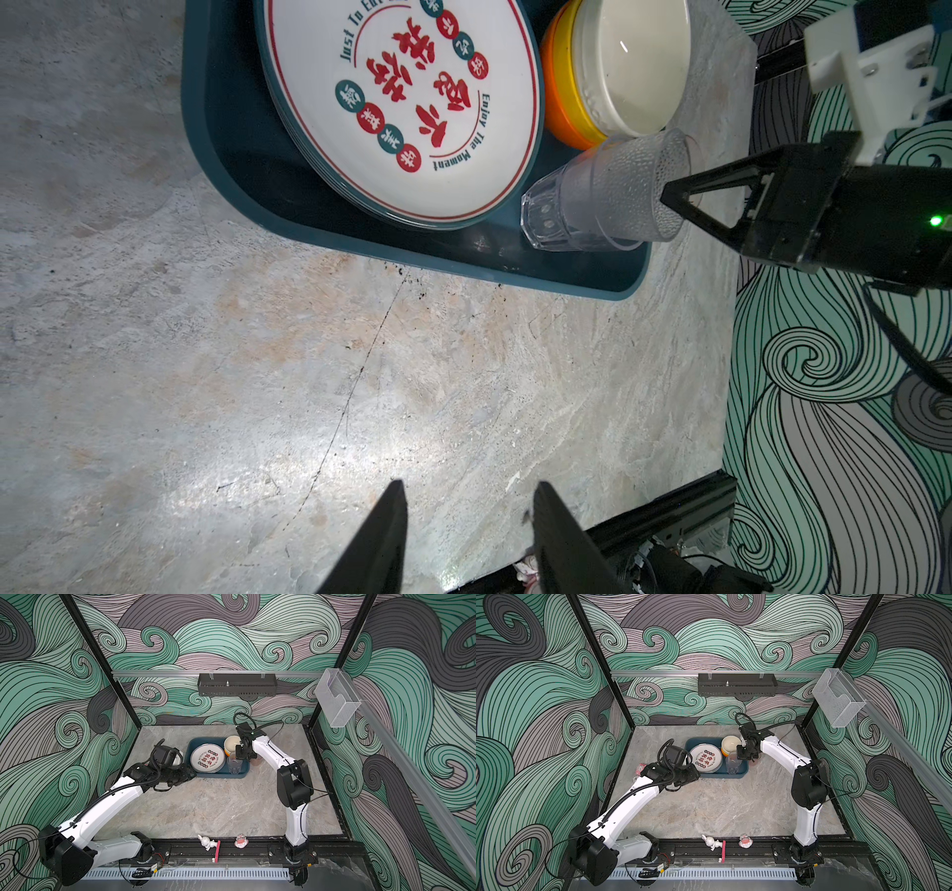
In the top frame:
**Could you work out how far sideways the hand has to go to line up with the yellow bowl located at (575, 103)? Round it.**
right 3 inches

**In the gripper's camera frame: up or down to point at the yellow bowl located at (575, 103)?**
up

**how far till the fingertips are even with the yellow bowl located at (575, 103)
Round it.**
9 inches

